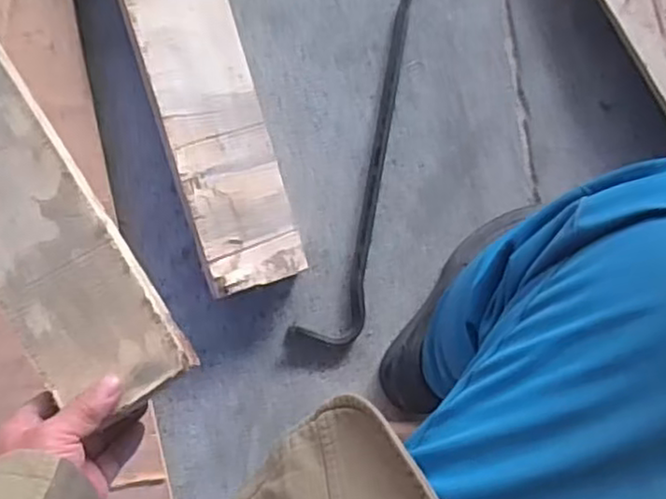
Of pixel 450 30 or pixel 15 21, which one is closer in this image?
pixel 15 21

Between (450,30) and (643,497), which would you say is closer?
(643,497)

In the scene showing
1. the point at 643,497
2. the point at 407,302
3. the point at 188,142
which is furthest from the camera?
the point at 407,302

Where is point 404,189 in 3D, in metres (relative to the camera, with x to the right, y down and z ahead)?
(0.079, -0.065, 0.782)

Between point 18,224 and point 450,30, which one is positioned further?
point 450,30

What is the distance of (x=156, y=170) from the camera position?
2.455 feet

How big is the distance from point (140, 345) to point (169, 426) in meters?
0.258

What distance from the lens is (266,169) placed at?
0.715 meters

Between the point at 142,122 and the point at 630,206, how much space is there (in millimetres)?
556

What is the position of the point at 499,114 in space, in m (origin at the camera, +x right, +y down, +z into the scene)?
(0.184, -0.149, 0.800)

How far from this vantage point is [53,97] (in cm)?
71.2

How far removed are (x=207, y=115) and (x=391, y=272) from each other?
0.255 metres

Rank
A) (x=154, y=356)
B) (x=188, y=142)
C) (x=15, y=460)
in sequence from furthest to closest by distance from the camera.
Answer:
(x=188, y=142)
(x=154, y=356)
(x=15, y=460)

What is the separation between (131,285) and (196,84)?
274mm

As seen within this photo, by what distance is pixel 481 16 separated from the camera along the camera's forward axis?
2.633ft

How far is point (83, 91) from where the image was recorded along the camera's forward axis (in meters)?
0.724

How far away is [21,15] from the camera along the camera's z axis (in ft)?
2.338

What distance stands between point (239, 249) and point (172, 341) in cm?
21.0

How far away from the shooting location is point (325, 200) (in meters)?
0.768

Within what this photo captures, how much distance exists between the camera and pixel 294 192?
30.07 inches

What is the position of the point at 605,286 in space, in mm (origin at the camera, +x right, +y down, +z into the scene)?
(115, 16, 300)

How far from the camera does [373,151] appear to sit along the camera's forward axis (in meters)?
0.771

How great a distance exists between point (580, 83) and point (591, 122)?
47mm
